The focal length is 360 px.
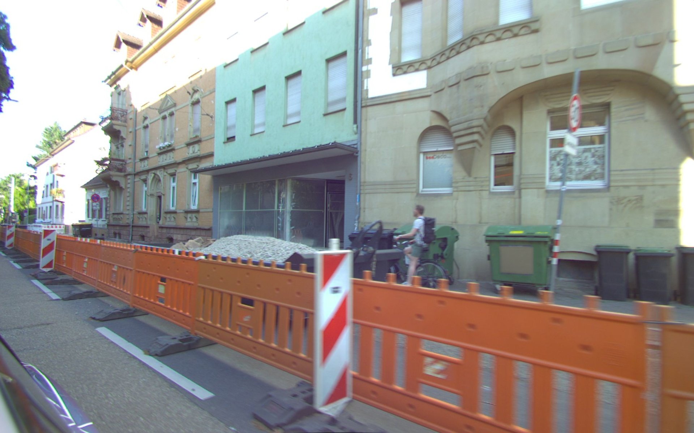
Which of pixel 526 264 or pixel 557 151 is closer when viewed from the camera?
pixel 526 264

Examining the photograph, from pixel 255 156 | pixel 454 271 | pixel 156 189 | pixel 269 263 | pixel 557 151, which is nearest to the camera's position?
pixel 269 263

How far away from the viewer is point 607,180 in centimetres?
794

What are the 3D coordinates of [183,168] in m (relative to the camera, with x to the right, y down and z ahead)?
(-8.52, -2.45, 19.47)

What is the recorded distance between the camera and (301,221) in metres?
13.5

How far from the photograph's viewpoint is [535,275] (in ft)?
23.4

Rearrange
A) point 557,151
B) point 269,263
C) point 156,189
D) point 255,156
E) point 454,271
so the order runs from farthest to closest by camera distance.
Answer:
point 156,189
point 255,156
point 557,151
point 454,271
point 269,263

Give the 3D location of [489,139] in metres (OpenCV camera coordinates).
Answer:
(3.71, -1.85, 9.07)

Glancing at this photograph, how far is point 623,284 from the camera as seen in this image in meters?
6.84

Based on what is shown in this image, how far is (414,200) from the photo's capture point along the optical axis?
10.00m

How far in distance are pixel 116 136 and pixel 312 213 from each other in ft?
72.6

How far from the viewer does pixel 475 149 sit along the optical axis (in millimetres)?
8668

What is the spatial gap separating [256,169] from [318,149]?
3.14 meters

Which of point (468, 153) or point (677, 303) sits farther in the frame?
point (468, 153)

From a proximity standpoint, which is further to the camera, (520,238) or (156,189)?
(156,189)

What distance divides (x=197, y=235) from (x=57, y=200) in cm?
3479

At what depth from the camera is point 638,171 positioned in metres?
7.43

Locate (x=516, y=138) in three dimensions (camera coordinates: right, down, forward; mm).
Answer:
(4336, -1866, 8955)

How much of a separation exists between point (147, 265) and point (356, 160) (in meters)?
6.90

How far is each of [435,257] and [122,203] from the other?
88.1ft

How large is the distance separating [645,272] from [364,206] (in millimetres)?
6540

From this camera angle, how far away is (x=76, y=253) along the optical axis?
8684mm

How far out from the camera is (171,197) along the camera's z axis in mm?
21159
